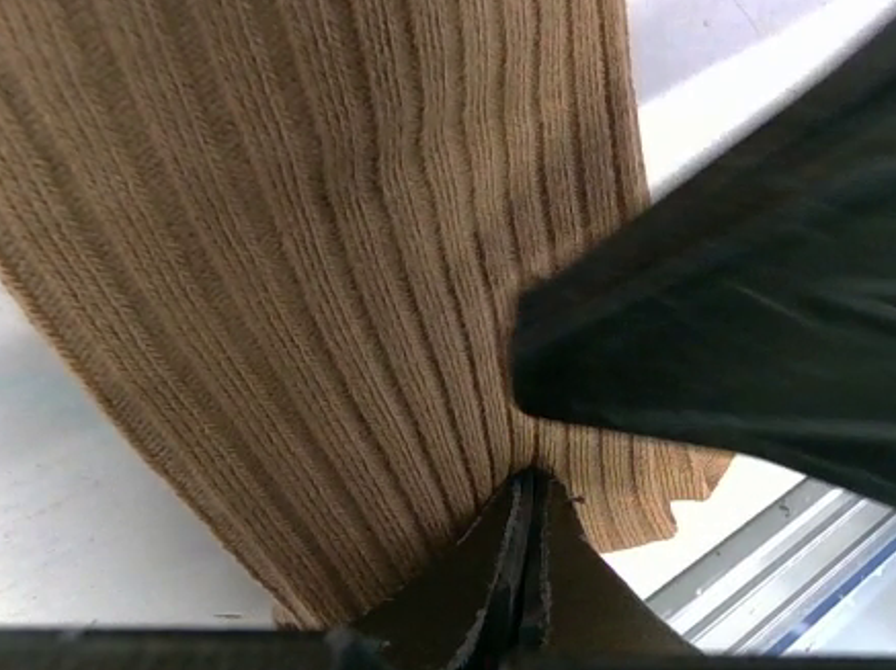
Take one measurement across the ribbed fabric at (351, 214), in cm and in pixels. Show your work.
Physical span ≈ 8.6 cm
Endpoints: (6, 288), (640, 154)
Span in pixels = √((640 - 6)² + (288 - 154)²) = 648 px
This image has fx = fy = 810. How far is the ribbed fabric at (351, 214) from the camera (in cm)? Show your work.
Distance from the camera = focal length × physical span / span in pixels = 810 × 8.6 / 648 = 10.8 cm
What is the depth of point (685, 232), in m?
0.076
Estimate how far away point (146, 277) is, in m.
0.091
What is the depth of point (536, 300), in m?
0.091
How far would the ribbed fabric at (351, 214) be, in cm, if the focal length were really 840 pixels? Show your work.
Distance from the camera = focal length × physical span / span in pixels = 840 × 8.6 / 648 = 11.1 cm
